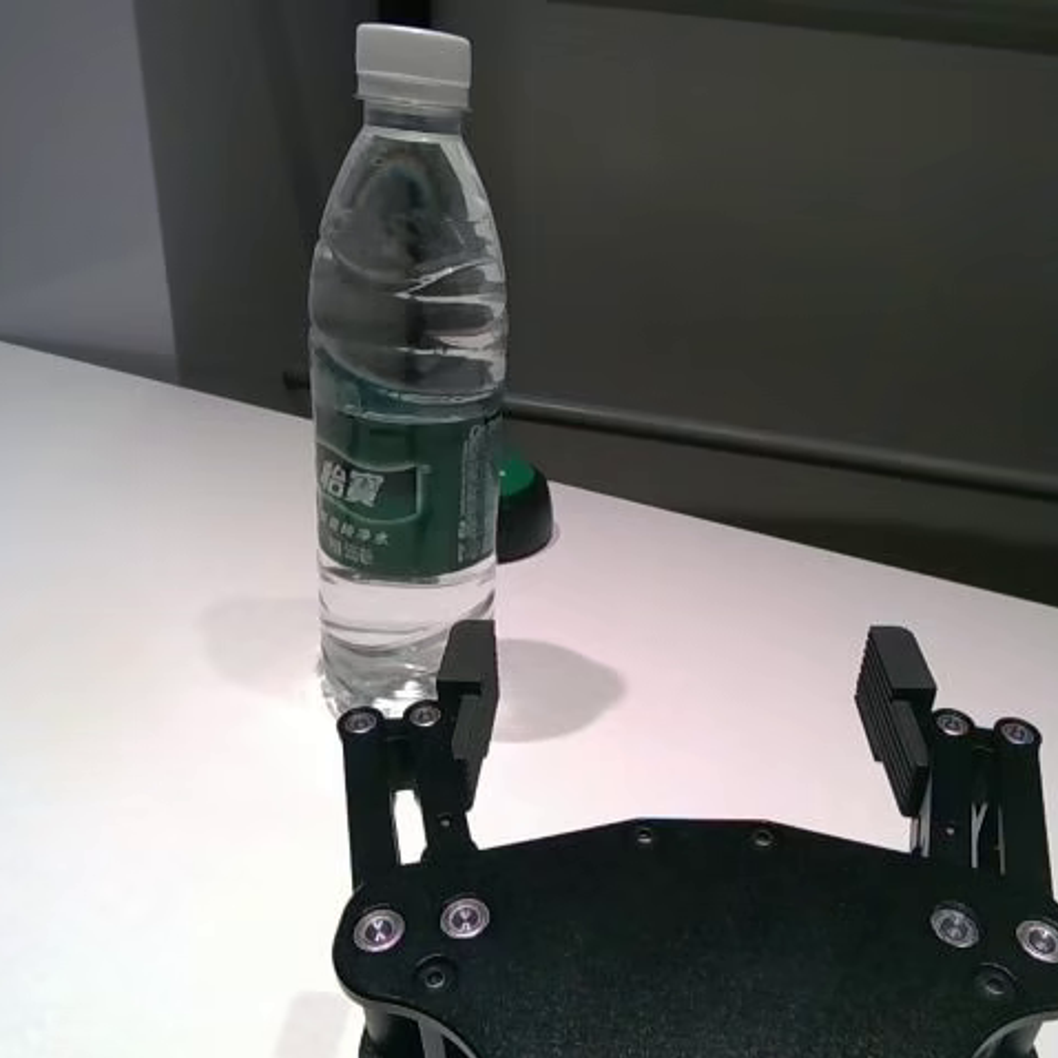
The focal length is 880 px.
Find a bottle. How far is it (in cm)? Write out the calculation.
Position in the image: (408, 333)
Edge pixels: (310, 368), (503, 368)
Apparent size = 503 − 310 = 193 px
Real size ≈ 5.9 cm
Depth = focal length × real size / apparent size = 880 × 5.9 / 193 = 26.9 cm
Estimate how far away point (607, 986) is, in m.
0.093
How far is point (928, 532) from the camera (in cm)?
97.4
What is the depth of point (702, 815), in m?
0.294
